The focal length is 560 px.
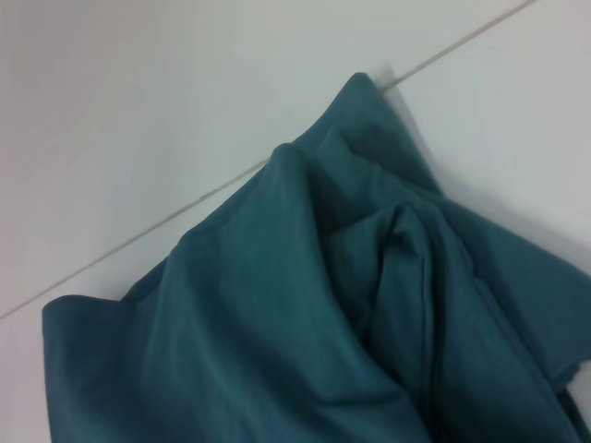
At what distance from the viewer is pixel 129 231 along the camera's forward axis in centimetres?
42.5

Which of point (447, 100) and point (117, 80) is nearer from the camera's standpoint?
point (447, 100)

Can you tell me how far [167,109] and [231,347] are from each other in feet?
0.770

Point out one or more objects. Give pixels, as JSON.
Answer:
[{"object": "blue shirt", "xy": [305, 323]}]

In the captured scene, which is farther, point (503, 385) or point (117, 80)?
point (117, 80)

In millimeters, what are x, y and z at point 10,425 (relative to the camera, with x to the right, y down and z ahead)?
(-233, 162, 453)

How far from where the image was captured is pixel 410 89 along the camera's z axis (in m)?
0.297

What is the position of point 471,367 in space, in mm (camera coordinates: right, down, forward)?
(69, 58, 226)

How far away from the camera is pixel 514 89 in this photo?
26.0cm

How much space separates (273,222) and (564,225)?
0.140 m

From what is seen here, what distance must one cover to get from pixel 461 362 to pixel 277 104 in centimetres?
20.4

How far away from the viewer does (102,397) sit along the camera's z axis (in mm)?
323

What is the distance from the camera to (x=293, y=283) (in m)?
0.275

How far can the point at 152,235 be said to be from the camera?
405 mm

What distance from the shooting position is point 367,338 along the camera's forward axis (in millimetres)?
244

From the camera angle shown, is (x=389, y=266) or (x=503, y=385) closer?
(x=503, y=385)

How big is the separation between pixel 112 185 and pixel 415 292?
305 millimetres

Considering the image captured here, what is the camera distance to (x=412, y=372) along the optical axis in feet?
0.763
